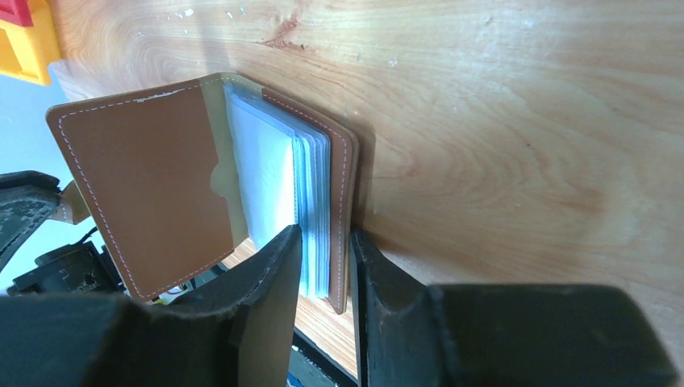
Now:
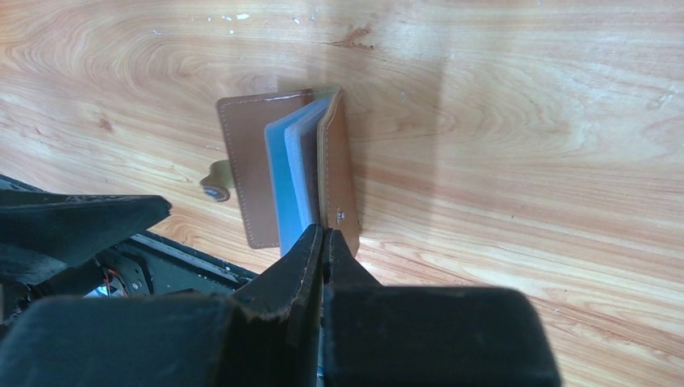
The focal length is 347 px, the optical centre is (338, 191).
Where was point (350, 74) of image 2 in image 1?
[288, 84]
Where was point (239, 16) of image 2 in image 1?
[186, 12]
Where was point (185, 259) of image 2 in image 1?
hidden
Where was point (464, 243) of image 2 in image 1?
hidden
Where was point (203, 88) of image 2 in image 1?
hidden
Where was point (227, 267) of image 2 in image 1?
hidden
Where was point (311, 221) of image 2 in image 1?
moved
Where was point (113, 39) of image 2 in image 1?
[120, 42]
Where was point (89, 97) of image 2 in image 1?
hidden
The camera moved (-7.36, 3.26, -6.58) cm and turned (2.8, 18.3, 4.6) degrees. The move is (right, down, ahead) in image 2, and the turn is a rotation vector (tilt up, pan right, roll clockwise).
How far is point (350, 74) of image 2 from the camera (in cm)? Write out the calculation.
Match in image 1: (288, 84)
Lens distortion: small
Corrected for the turn = (288, 84) rotated by (-2.8, -18.3, -4.6) degrees = (158, 101)
Parallax in x = 158 - 350 = -192 px
Pixels from centre = 158 - 338 = -180 px
Depth = (focal length * move right - pixels from centre * move ahead) / parallax = (347 * (-7.36) - (-180) * (-6.58)) / (-192) = (-2553.92 - 1184.4) / (-192) = -3738.32 / (-192) = 19.5 cm
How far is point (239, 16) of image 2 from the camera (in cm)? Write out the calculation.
Match in image 1: (186, 12)
Lens distortion: small
Corrected for the turn = (186, 12) rotated by (-2.8, -18.3, -4.6) degrees = (15, 14)
Parallax in x = 15 - 239 = -224 px
Pixels from centre = 15 - 338 = -323 px
Depth = (focal length * move right - pixels from centre * move ahead) / parallax = (347 * (-7.36) - (-323) * (-6.58)) / (-224) = (-2553.92 - 2125.34) / (-224) = -4679.26 / (-224) = 20.9 cm
